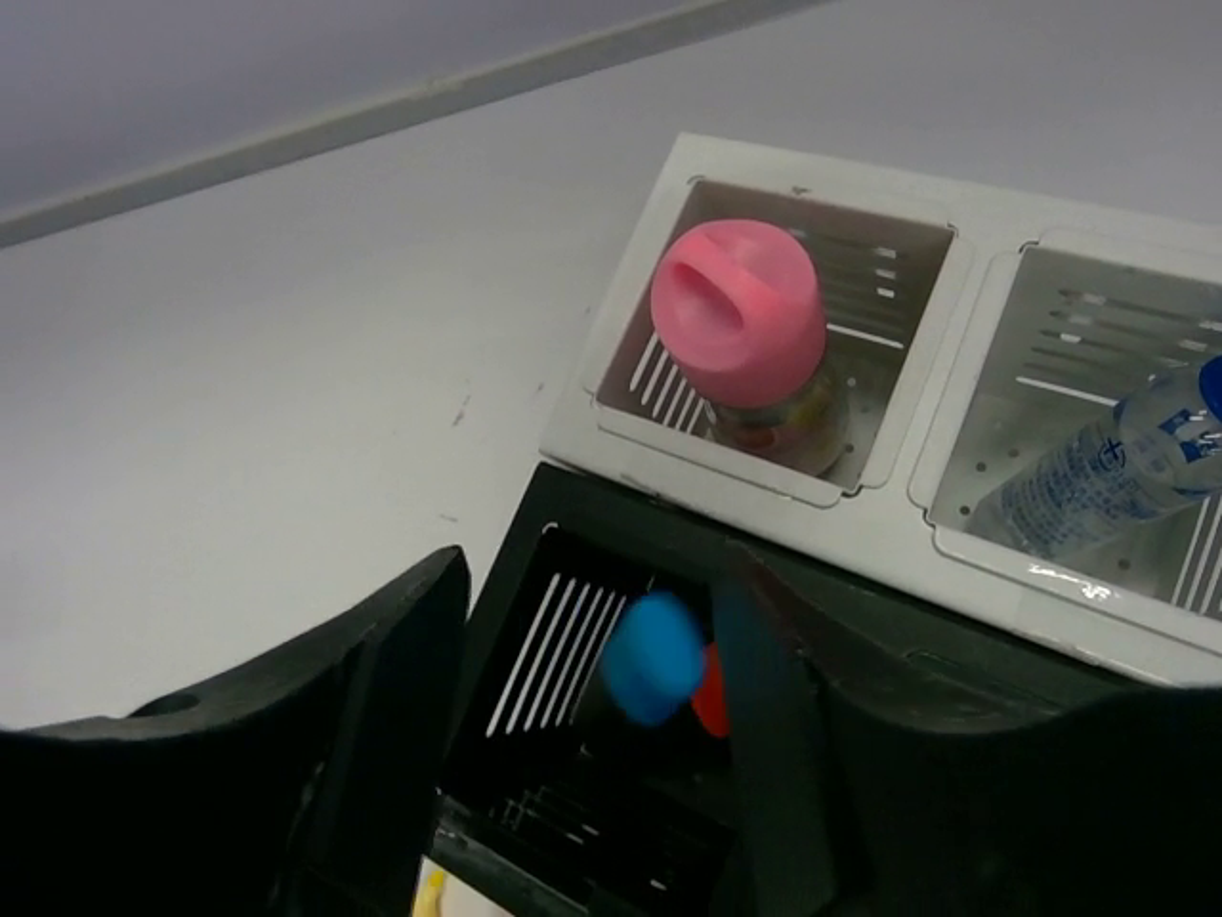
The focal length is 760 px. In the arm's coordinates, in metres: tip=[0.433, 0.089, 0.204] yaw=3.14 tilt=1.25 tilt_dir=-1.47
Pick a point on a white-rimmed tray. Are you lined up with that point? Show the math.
White-rimmed tray: at (900, 524)
Where the gripper would land if lowered vertically: (672, 615)
Offset right in the picture: about 0.061 m
Offset up in the picture: about 0.014 m
Picture right, in the arm's axes = (cos(yaw), sin(yaw)) = (cos(3.14), sin(3.14)) = (-1.000, 0.002)
Picture up, in the arm's axes = (-sin(yaw), cos(yaw)) = (-0.002, -1.000)
Move = offset right * picture right + offset up * picture up = 0.061 * (-1.000, 0.002) + 0.014 * (-0.002, -1.000) = (-0.061, -0.014) m
New position = tip + move = (0.433, 0.089) + (-0.061, -0.014) = (0.372, 0.075) m
Length of the move = sqrt((-0.061)^2 + (-0.014)^2) = 0.063 m
Lined up (within 0.02 m)? 0.063 >= 0.02, so no
